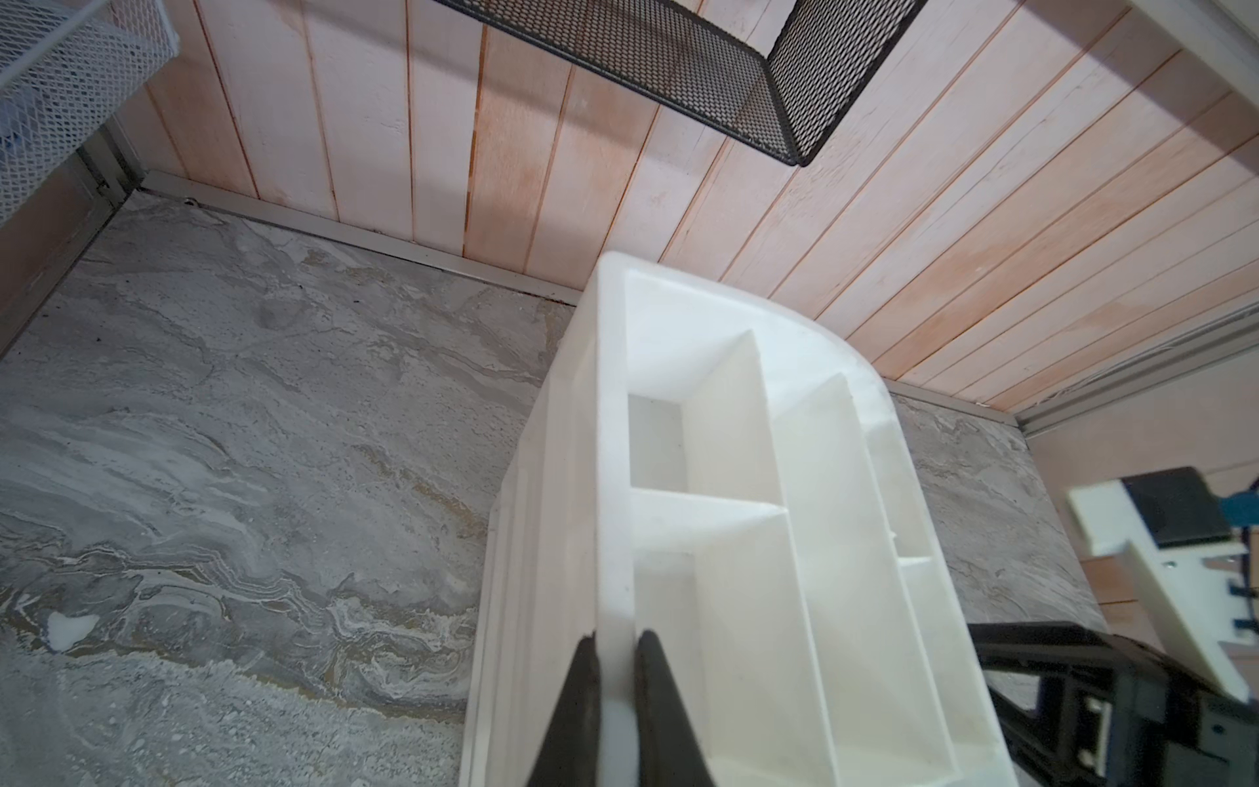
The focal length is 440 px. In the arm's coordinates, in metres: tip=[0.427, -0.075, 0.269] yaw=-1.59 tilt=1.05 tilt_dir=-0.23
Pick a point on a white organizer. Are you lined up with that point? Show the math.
White organizer: pixel (710, 506)
Where the gripper would land if it went straight down: (487, 677)
Gap right in the picture ~ 0.042 m
Gap up in the picture ~ 0.042 m
Picture right, in the arm's axes = (cos(yaw), sin(yaw)) = (cos(-1.59), sin(-1.59)) = (-0.019, -1.000)
Picture up, in the arm's axes = (-sin(yaw), cos(yaw)) = (1.000, -0.019)
Move = gap right * picture right + gap up * picture up = 0.042 * (-0.019, -1.000) + 0.042 * (1.000, -0.019) = (0.041, -0.043) m
Goal = tip + move = (0.427, -0.075) + (0.041, -0.043) = (0.468, -0.118) m
Length of the move = sqrt(0.041**2 + (-0.043)**2) = 0.059 m
Lined up (within 0.02 m)? 0.059 >= 0.02, so no
